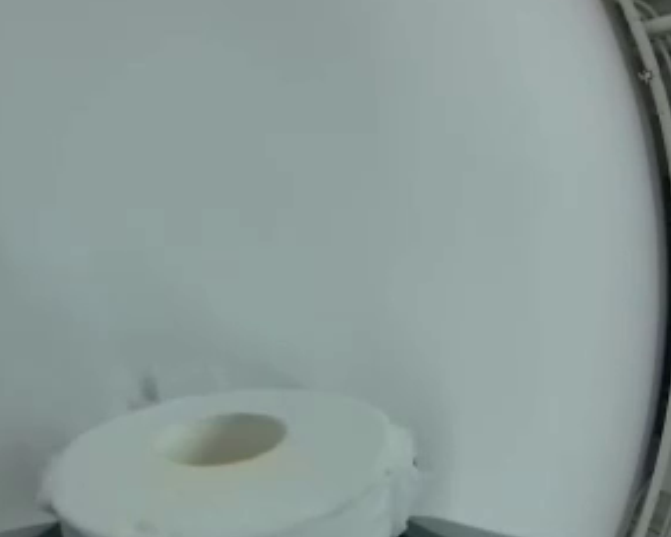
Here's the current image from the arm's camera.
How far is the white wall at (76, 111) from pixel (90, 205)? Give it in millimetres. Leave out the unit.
65
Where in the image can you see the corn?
Corn not visible
